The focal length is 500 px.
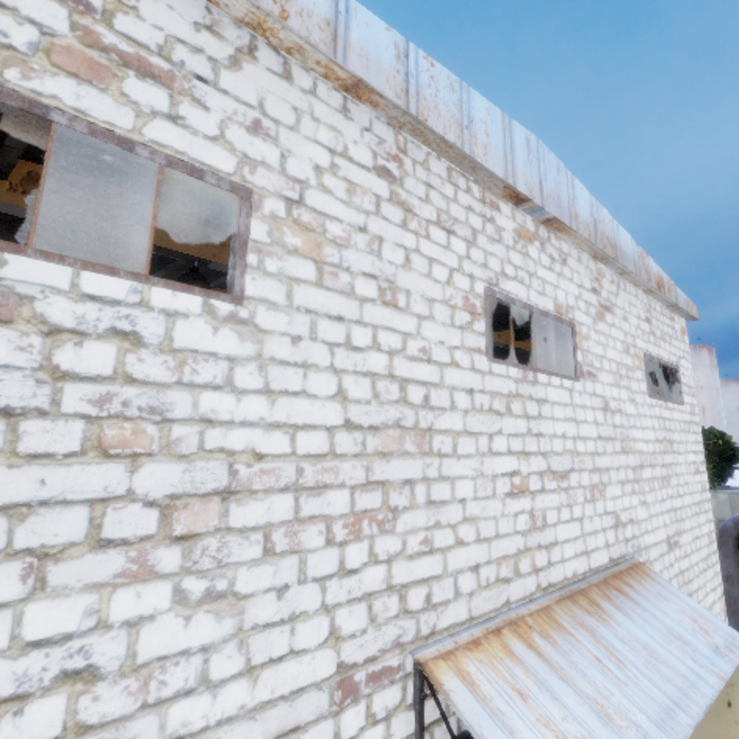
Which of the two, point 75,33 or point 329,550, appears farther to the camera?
point 329,550

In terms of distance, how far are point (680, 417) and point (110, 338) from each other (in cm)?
1325

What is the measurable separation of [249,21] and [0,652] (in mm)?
4883

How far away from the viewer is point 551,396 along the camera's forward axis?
7671mm

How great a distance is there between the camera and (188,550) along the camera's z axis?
367 cm

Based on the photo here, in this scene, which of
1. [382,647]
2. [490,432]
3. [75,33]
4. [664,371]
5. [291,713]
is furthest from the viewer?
[664,371]

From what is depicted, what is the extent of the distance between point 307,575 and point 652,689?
447 centimetres

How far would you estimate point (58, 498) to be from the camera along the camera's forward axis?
124 inches

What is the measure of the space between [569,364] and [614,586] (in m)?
3.50

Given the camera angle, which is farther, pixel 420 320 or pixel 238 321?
pixel 420 320

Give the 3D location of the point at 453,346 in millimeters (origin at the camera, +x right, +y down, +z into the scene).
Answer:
(1035, -299, 6029)

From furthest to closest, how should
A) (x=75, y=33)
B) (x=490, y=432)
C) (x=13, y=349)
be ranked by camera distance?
(x=490, y=432), (x=75, y=33), (x=13, y=349)

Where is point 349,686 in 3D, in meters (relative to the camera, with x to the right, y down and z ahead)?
(-0.14, 2.63, 4.51)

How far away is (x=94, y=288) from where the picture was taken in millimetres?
3364

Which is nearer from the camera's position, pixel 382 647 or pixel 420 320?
pixel 382 647

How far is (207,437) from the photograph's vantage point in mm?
3817

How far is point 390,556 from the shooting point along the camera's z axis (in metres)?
4.98

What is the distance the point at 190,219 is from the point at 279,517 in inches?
254

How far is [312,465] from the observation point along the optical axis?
14.6ft

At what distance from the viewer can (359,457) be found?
15.8ft

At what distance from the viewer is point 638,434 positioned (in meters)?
10.1

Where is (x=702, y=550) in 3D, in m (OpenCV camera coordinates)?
(8.16, 4.36, 12.23)

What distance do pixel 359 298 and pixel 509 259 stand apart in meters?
3.27
